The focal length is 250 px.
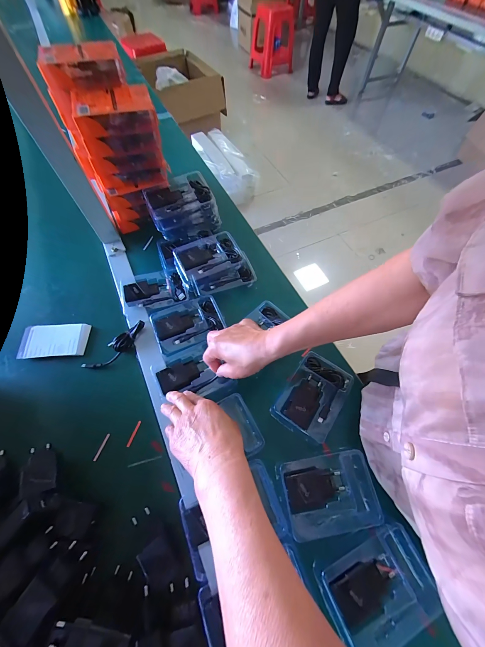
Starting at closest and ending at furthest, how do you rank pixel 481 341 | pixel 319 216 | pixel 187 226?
pixel 481 341 → pixel 187 226 → pixel 319 216

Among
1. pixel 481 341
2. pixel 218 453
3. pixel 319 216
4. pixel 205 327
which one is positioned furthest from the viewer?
pixel 319 216

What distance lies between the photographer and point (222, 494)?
0.221m

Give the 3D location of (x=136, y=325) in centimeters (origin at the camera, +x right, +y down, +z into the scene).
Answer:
(-19.4, 0.3, 44.9)

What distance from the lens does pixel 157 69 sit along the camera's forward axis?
1475 millimetres

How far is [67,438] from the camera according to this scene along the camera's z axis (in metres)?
0.386

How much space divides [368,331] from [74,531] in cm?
44.0

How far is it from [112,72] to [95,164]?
0.532 ft

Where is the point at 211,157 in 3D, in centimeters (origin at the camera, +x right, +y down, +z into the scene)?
(-20.3, -107.4, 159.1)

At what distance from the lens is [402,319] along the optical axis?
0.884 feet

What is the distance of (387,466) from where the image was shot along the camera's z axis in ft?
1.066

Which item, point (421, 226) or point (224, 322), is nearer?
point (224, 322)

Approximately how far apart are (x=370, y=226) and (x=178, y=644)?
6.450ft

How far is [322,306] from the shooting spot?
0.293 metres

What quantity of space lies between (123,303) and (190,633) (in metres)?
0.460

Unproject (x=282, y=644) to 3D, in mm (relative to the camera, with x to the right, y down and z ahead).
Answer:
(24, 193, 148)

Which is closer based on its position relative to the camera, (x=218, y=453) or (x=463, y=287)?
(x=463, y=287)

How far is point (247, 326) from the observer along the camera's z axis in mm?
358

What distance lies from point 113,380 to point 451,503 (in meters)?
0.446

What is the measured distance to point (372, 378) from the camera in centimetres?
38.3

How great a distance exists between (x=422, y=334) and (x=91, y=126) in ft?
1.780

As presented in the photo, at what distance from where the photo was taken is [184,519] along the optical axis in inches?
12.41

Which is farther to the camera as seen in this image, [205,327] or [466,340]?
[205,327]
